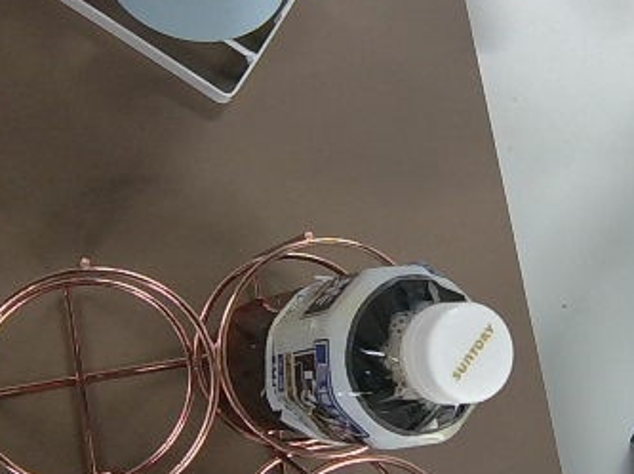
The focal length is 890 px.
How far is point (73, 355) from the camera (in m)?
0.415
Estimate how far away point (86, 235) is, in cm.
42.3
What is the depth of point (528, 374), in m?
0.511
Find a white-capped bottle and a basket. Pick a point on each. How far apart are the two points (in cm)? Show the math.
White-capped bottle: pixel (402, 353), depth ≈ 27.3 cm
Basket: pixel (86, 385), depth ≈ 41.6 cm
Offset in the image plane ≈ 15.7 cm
Depth offset = 41.6 - 27.3 = 14.3 cm
Distance = sqrt(offset in the image plane^2 + depth offset^2) = sqrt(15.7^2 + 14.3^2) = 21.2 cm
